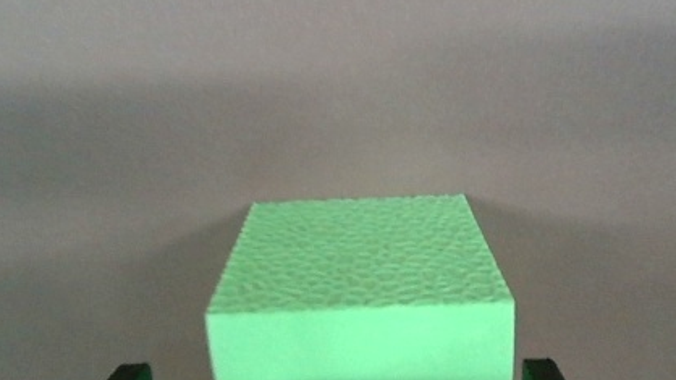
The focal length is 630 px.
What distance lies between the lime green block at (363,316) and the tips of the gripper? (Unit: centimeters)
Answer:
around 5 centimeters
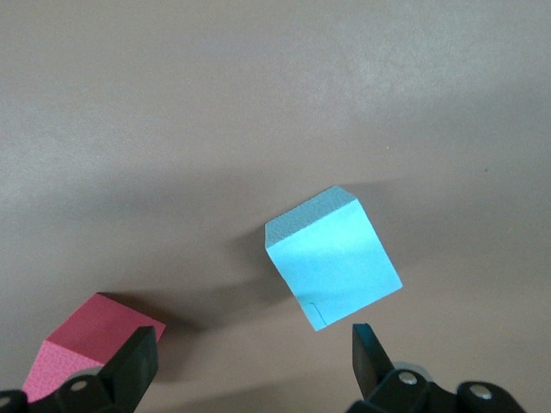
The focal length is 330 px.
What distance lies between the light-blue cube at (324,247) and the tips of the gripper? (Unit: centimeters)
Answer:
around 6 centimeters
